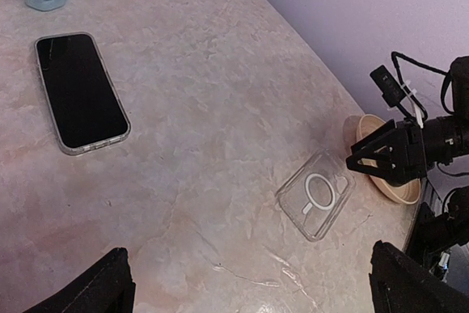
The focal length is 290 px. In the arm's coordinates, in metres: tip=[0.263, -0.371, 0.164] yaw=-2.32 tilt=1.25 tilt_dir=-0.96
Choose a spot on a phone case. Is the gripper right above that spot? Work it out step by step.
Phone case: pixel (80, 150)
Where the gripper would land: (149, 297)
Offset right in the image ≈ -0.087 m
Offset up in the image ≈ 0.110 m
Image right, in the arm's axes = (cos(yaw), sin(yaw)) = (cos(-2.32), sin(-2.32)) = (-0.681, -0.732)
Image up, in the arm's axes = (-sin(yaw), cos(yaw)) = (0.732, -0.681)
Move = offset right * image right + offset up * image up = -0.087 * (-0.681, -0.732) + 0.110 * (0.732, -0.681) = (0.140, -0.011) m
New position = tip + move = (0.263, -0.371) + (0.140, -0.011) = (0.403, -0.382) m
Distance to move = sqrt(0.140^2 + (-0.011)^2) = 0.140 m
Lined up (within 0.02 m)? 0.140 >= 0.02, so no
